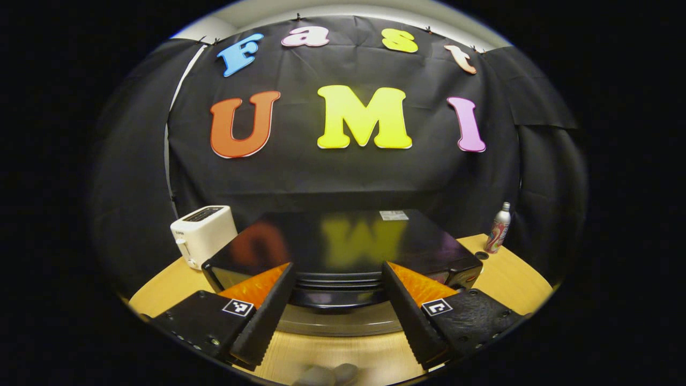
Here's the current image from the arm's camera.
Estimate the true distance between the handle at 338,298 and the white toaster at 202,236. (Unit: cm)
approx 38.9 cm
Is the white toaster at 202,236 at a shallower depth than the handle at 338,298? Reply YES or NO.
NO
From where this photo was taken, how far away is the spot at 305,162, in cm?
It's about 54.9 cm away.
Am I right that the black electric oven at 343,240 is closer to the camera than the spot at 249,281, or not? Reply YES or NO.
NO
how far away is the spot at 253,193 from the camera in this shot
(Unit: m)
Estimated at 0.551 m.
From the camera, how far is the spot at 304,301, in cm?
12.0 cm.
